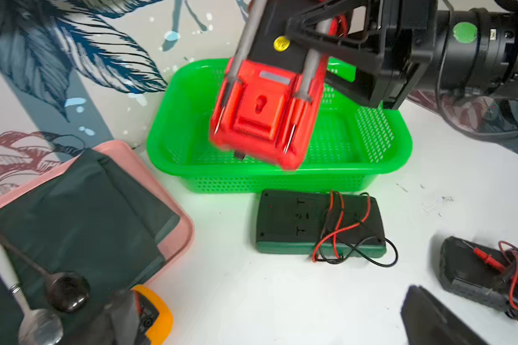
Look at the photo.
Input: left or right of the jaws: the green basket at x=359, y=147
A: left B: right
Output: B
Input: gripper pushed 80 centimeters where it points... still short of the green basket at x=359, y=147?
A: Yes B: No
Output: B
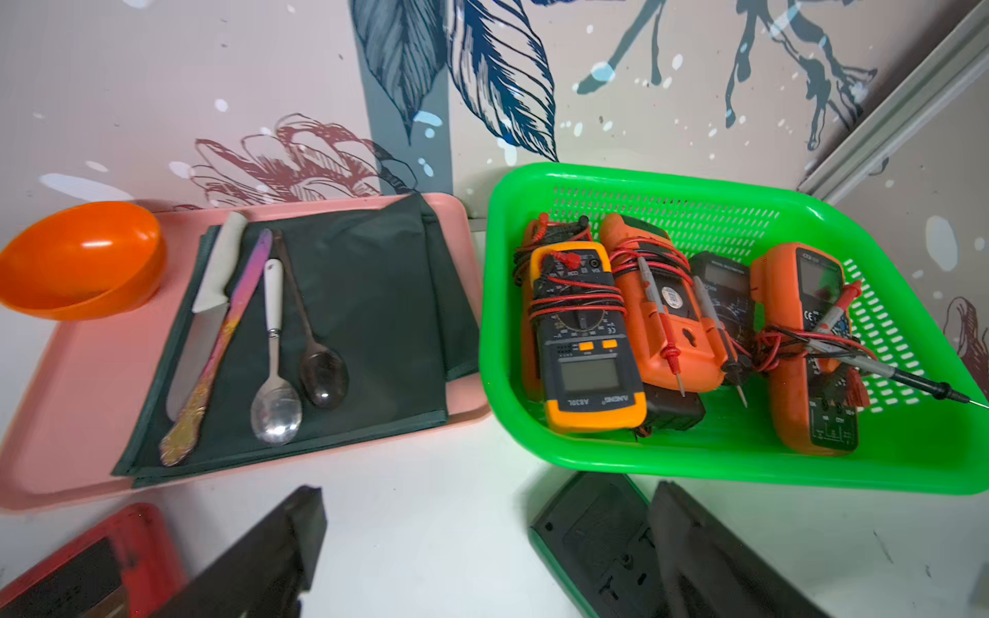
Input: left or right of the jaws: the orange bowl at x=84, y=264
A: left B: right
Output: A
Input: gripper pushed 56 centimeters where it points... still short of the orange bowl at x=84, y=264?
A: No B: Yes
Output: A
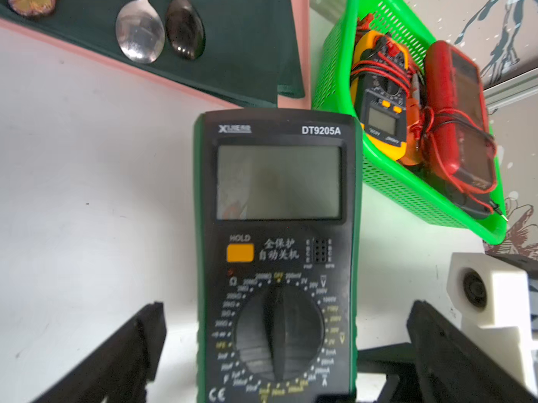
Input: left or right of the jaws: the red multimeter at x=458, y=151
A: left B: right
Output: B
Input: gripper pushed 33 centimeters where it points... still short of the red multimeter at x=458, y=151?
A: Yes B: No
Output: B
